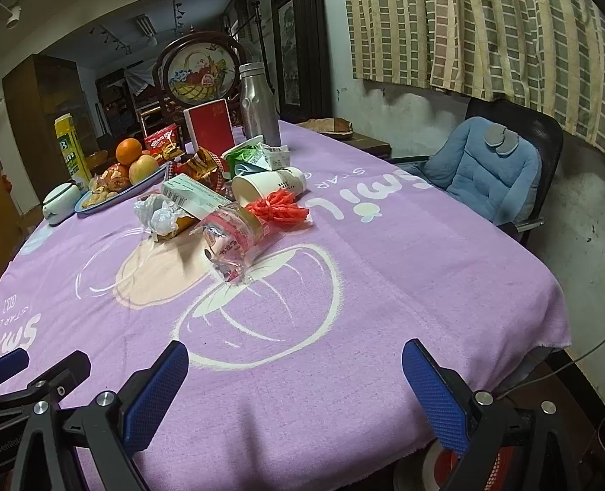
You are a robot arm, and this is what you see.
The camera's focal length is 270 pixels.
Operator: How far back from the lens is the blue-cushioned chair at <485, 168>?
Robot: 671 millimetres
Operator: Give the 3D distance separating the red ribbon bow at <279, 207> and the tipped paper cup at <269, 185>.
Robot: 54 millimetres
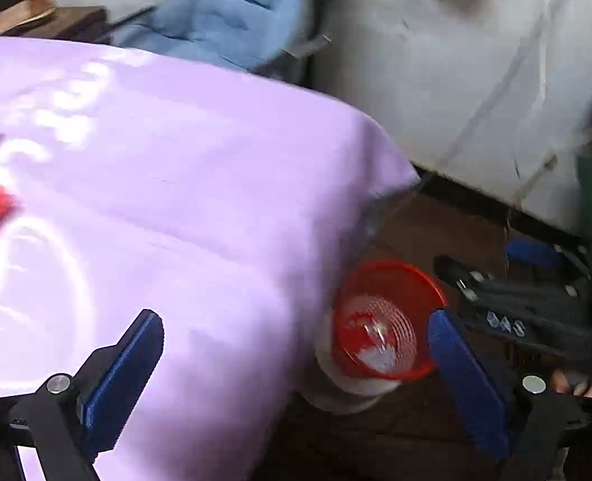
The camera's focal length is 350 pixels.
Operator: How far back from the lens is the surface at <41, 245>?
Robot: 178 millimetres
Operator: Give the 3D distance separating the surface at <57, 222> and the lilac tablecloth at <162, 206>.
Robot: 76 millimetres
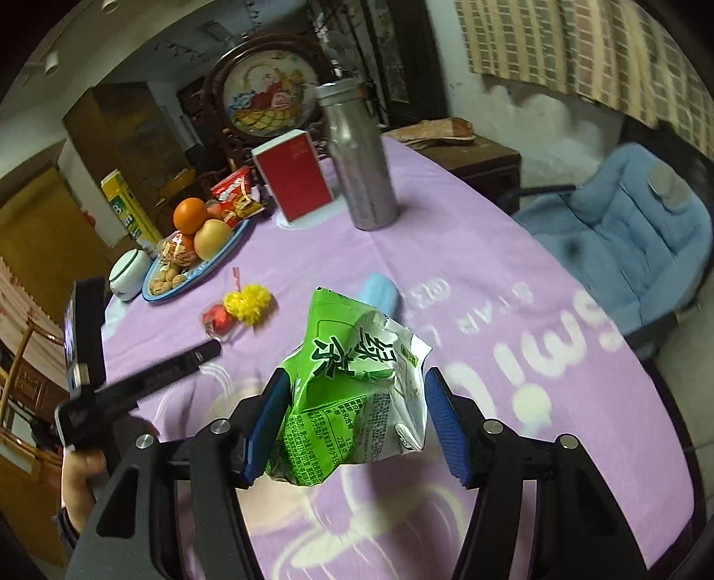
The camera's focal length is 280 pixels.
Operator: How far back from the lens is the bench at <513, 312>?
Robot: 227 millimetres
Operator: Give the 3D distance separating the bench at <513, 312> and the surface at <275, 97>.
Robot: 535 millimetres
